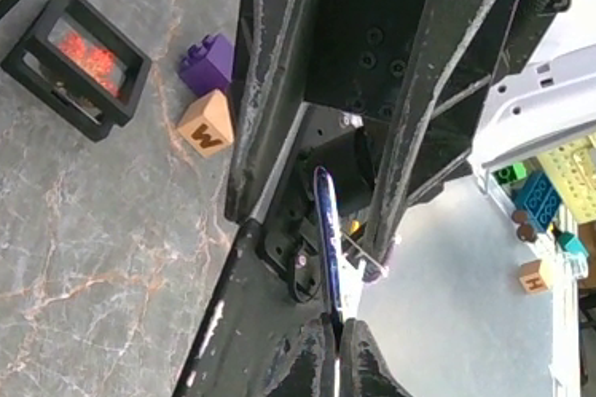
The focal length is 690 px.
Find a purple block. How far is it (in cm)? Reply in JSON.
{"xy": [207, 64], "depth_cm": 48.5}
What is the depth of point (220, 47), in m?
0.49
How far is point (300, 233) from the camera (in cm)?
53.1
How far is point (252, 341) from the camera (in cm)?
47.6
